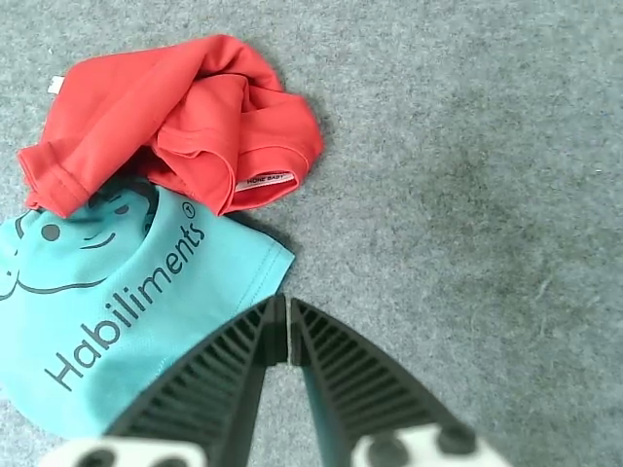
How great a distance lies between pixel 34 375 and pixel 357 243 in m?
0.20

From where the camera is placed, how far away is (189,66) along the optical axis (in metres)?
0.28

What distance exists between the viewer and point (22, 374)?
0.780 feet

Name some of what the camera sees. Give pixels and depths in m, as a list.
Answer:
- teal shirt [108, 332]: 0.229 m

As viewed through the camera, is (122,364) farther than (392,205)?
No

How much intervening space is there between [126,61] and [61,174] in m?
0.12

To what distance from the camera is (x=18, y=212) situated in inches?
13.72

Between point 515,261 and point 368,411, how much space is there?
9.34 inches

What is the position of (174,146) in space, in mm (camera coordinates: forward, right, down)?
(272, -83, -54)

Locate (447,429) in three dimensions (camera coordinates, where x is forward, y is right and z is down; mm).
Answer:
(79, 24, 35)

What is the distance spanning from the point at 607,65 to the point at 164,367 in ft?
1.15

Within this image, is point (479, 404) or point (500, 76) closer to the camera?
point (479, 404)

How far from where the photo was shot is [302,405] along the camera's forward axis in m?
0.29

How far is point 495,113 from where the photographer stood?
1.001ft

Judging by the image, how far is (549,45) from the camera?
307mm

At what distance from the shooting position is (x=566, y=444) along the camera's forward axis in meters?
0.27

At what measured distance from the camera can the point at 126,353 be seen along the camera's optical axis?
0.23 meters

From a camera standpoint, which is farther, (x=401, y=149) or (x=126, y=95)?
(x=401, y=149)
